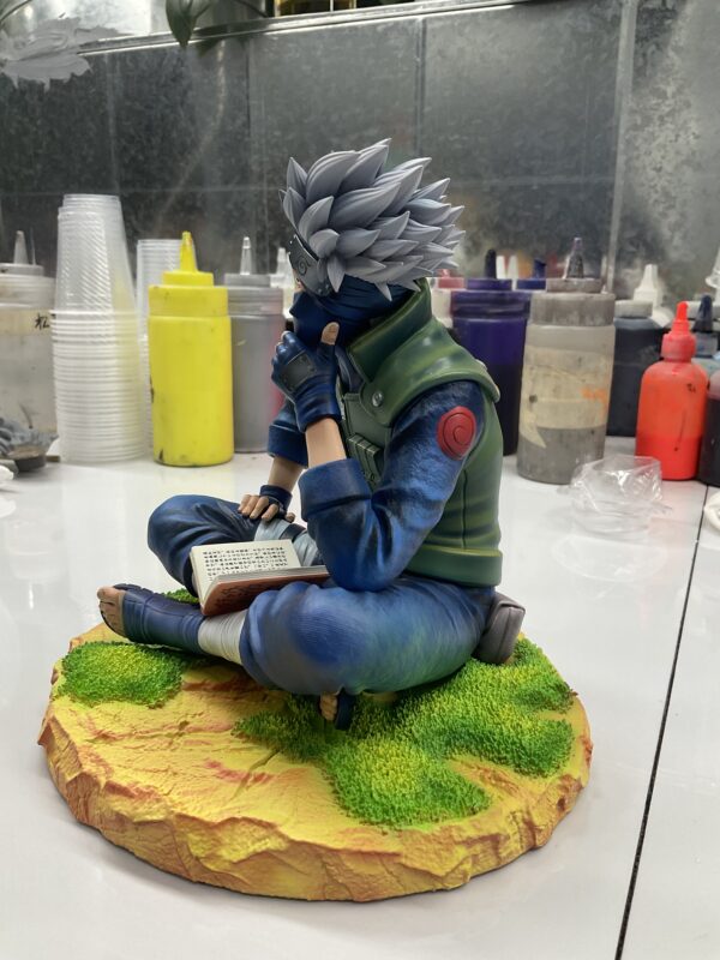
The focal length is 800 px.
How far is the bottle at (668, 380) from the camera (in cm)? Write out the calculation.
Edge pixels: (686, 302), (662, 479)
Physical span ≈ 15.6 cm
Span in pixels = √((686 − 662)² + (479 − 302)²) = 179 px
Distance from the camera = focal length × physical span / span in pixels = 800 × 15.6 / 179 = 69.7 cm
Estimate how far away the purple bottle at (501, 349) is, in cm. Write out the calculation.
Edge pixels: (505, 279), (505, 454)
Physical span ≈ 17.1 cm
Span in pixels = 454 − 279 = 175 px
Distance from the camera = focal length × physical span / span in pixels = 800 × 17.1 / 175 = 78.2 cm
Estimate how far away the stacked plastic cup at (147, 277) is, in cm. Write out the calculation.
Edge pixels: (163, 238), (150, 450)
Physical span ≈ 21.3 cm
Span in pixels = √((163 − 150)² + (450 − 238)²) = 212 px
Distance from the camera = focal length × physical span / span in pixels = 800 × 21.3 / 212 = 80.4 cm
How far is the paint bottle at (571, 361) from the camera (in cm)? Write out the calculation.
Edge pixels: (578, 238), (554, 484)
Physical span ≈ 21.0 cm
Span in pixels = √((578 − 554)² + (484 − 238)²) = 247 px
Distance from the camera = focal length × physical span / span in pixels = 800 × 21.0 / 247 = 68.0 cm
